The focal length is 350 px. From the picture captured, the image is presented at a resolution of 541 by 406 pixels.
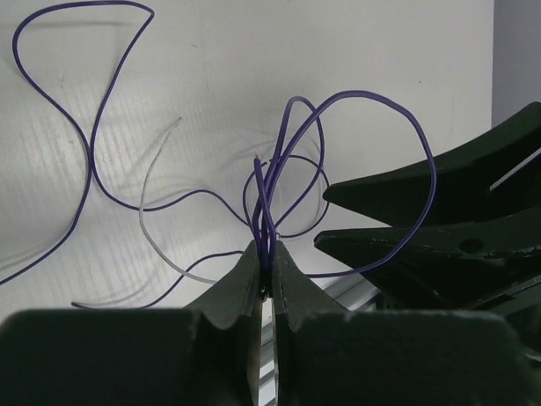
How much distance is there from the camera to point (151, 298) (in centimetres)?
23.5

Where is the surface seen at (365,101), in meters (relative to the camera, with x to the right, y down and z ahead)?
(0.096, -0.104, 0.355)

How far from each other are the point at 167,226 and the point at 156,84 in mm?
94

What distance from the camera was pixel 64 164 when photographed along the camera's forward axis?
19.5 cm

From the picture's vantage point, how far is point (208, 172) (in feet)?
0.824

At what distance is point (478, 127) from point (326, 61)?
1.173 feet

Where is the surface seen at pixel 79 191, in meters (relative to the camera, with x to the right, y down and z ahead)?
(-0.114, -0.007, 0.201)

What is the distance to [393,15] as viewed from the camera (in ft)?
1.225

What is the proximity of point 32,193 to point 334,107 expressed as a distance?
25.2 cm

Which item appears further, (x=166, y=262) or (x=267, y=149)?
(x=267, y=149)

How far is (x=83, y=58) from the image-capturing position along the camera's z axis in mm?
195

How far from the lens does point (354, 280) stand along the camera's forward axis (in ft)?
1.259

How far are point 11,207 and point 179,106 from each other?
4.52 inches

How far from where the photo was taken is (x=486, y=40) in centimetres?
52.8

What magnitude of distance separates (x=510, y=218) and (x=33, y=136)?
24.2 cm

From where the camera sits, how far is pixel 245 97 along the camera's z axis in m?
0.265

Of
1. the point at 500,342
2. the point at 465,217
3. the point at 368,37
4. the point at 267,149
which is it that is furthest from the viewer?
the point at 368,37

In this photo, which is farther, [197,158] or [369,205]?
[197,158]

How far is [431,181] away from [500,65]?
54.0cm

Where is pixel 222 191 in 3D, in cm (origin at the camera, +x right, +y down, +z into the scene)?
(-3.8, -0.8, 26.1)

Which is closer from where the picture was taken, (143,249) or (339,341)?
(339,341)

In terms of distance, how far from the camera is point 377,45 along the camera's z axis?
36.0cm

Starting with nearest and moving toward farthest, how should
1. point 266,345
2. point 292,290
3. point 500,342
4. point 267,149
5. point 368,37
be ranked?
point 500,342, point 292,290, point 267,149, point 266,345, point 368,37
